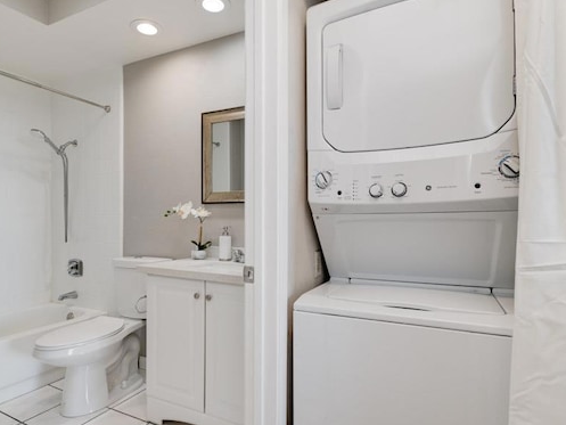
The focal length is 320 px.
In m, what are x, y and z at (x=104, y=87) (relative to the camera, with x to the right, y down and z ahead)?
(-1.51, -1.05, 2.65)

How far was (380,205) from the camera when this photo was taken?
1.14 metres

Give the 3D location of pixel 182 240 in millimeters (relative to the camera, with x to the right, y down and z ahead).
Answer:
(-734, 209, 2290)

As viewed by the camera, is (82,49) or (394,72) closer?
(394,72)

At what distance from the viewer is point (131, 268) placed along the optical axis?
2200mm

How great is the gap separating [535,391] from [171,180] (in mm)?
2225

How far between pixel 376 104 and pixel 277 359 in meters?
0.94

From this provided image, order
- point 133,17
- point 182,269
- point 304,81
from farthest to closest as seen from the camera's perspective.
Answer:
point 133,17
point 182,269
point 304,81

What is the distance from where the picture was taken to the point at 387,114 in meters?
1.12

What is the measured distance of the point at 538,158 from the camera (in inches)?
31.6

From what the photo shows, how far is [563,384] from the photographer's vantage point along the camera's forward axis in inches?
29.1

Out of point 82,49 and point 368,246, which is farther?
point 82,49

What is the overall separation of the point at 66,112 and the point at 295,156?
2.66m

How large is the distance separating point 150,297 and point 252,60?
131 cm

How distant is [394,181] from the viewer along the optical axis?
3.62ft

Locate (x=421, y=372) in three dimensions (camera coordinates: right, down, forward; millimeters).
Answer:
(392, 453, 915)

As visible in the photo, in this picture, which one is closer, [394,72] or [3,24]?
[394,72]

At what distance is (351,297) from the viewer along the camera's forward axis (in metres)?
1.11

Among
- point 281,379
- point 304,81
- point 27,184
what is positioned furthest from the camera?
point 27,184

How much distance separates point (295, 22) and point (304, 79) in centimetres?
20

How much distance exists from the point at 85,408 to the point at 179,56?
2.40 metres

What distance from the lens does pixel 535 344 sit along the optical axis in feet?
2.54

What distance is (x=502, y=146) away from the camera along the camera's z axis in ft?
3.22
